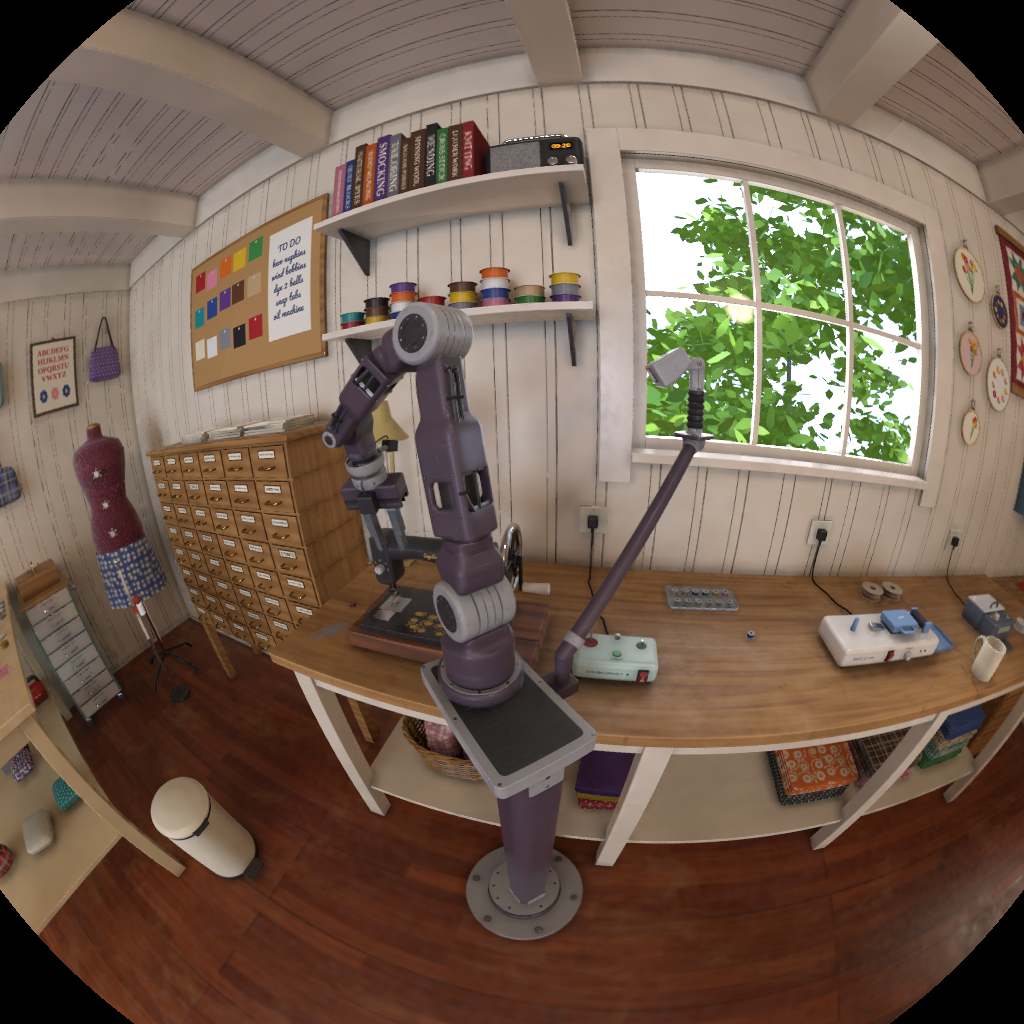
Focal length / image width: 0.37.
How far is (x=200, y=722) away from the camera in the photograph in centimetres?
128.4

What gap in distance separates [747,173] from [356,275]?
1.28m

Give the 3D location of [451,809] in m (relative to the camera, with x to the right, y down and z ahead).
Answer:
(-0.188, 0.923, 0.930)

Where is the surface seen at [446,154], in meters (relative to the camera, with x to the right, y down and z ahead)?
(-0.169, -0.920, 0.672)

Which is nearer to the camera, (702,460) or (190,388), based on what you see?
(702,460)

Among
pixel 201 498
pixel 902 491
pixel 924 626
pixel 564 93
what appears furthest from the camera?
pixel 201 498

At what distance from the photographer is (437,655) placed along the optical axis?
0.74 metres

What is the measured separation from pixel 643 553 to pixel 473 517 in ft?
2.73

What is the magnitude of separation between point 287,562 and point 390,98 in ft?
5.54

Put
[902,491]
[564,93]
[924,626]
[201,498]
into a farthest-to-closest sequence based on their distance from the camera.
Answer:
[201,498]
[902,491]
[564,93]
[924,626]

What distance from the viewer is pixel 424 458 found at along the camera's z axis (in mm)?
418

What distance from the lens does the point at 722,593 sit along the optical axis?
936mm

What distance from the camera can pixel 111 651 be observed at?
1398 millimetres

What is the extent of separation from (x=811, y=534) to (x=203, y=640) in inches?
128.28

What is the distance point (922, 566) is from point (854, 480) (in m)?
0.61

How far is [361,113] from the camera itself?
2.508ft

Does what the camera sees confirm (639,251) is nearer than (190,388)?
Yes

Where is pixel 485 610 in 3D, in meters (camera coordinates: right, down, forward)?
(-0.032, 0.120, 0.454)

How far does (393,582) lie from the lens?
82.2 centimetres

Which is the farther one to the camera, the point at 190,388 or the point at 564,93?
the point at 190,388

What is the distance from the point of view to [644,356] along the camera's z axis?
95.5 cm

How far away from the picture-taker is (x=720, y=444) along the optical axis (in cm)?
98.0

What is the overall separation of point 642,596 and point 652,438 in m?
0.44
